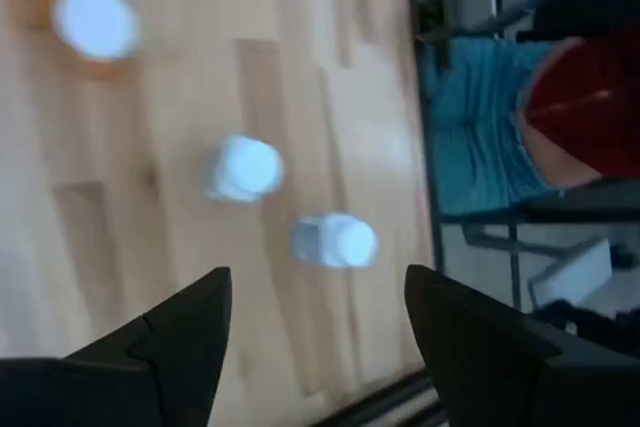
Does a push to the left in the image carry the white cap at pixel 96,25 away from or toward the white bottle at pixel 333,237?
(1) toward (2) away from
2
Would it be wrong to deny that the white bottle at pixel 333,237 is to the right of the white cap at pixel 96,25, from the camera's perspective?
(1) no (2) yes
2
